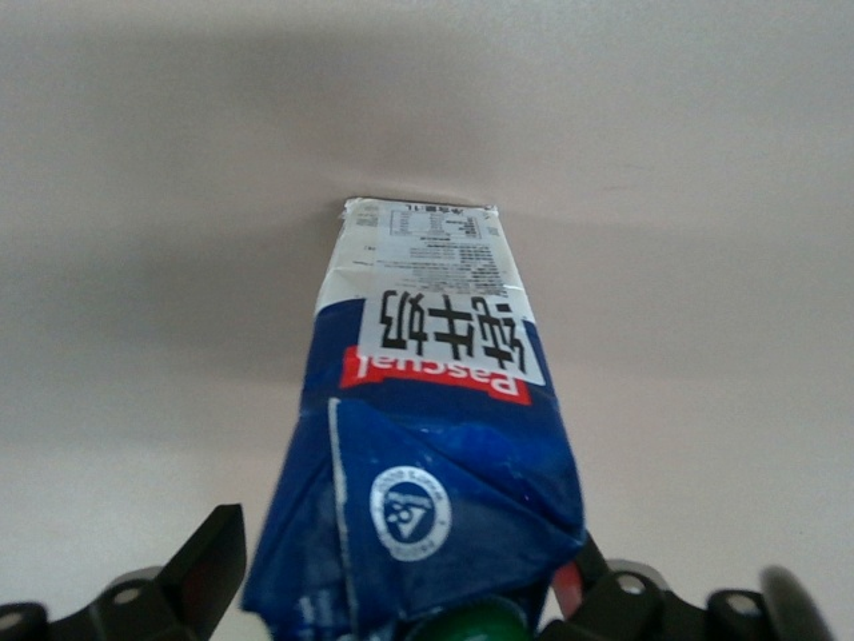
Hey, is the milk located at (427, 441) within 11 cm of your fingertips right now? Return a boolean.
true

